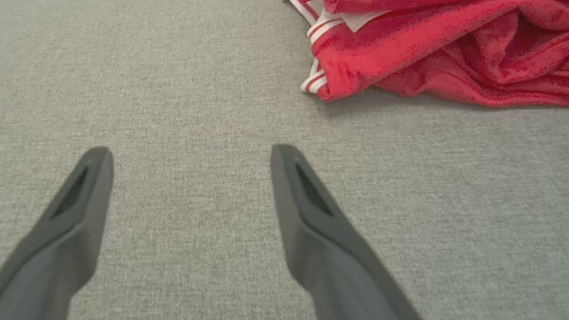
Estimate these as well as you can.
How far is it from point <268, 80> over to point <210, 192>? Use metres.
about 0.093 metres
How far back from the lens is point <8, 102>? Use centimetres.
about 25.7 centimetres
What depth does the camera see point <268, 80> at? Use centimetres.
about 27.6 centimetres
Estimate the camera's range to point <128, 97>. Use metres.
about 0.262 metres
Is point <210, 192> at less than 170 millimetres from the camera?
no
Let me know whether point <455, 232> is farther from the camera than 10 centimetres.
yes
